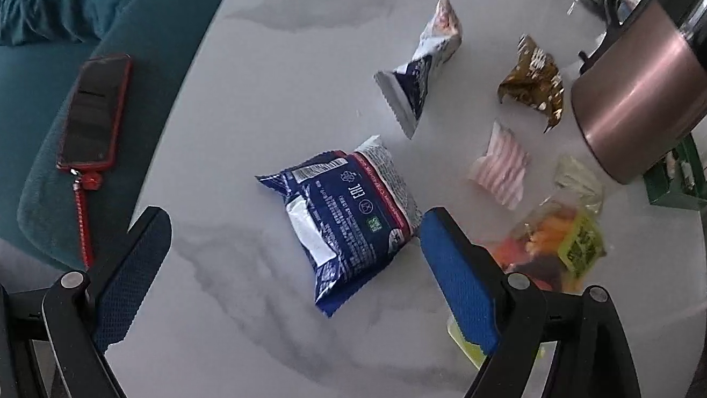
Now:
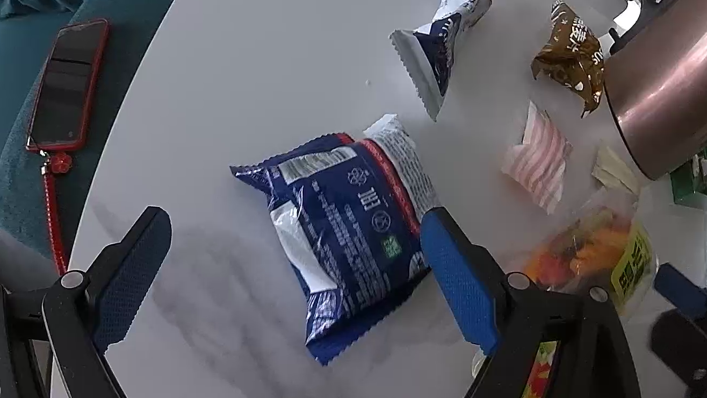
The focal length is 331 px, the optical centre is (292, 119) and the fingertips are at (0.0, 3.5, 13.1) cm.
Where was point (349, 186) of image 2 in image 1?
[342, 183]
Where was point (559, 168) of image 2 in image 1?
[519, 174]
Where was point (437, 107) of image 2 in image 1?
[412, 129]
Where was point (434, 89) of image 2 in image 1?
[410, 115]
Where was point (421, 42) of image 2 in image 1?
[398, 80]
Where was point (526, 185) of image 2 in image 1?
[489, 188]
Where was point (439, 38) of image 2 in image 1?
[413, 76]
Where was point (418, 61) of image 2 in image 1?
[396, 94]
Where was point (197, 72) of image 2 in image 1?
[224, 106]
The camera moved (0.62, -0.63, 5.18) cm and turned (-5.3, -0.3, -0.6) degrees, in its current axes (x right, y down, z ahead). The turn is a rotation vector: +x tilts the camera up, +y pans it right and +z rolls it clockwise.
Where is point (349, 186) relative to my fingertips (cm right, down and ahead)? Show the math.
Same point in image 1: (342, 183)
Lens distortion: small
With the camera's turn undone = (342, 183) rotated by (5.3, 0.3, 0.6) degrees = (343, 152)
Parallax in y = 152 - 186 = -34 px
Pixels from centre = 152 - 119 = 33 px
Depth = (focal length * move down - pixels from centre * move ahead) / parallax = (331 * (-0.63) - 33 * 5.18) / (-34) = (-208.53 - 170.94) / (-34) = -379.47 / (-34) = 11.2 cm
Right of the camera = (x - centre x) * depth / focal length = (349 - 292) * 11.2 / 331 = 1.9 cm
Down from the camera = (y - centre y) * depth / focal length = (186 - 119) * 11.2 / 331 = 2.3 cm
From the fingertips = (right, down, depth) - fingertips = (1.9, 2.3, 11.2) - (0.0, 3.5, 13.1) = (1.9, -1.2, -1.9) cm
Is that point where the fingertips would close? maybe
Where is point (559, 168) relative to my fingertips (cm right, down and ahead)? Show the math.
Same point in image 1: (519, 174)
Lens distortion: too large to triangulate
Estimated depth ≈ 14.9 cm
Right of the camera ≈ 16.1 cm
Down from the camera ≈ 3.0 cm
From the fingertips = (right, down, depth) - fingertips = (16.1, 3.0, 14.9) - (0.0, 3.5, 13.1) = (16.1, -0.5, 1.8) cm
Is that point where the fingertips would close? no
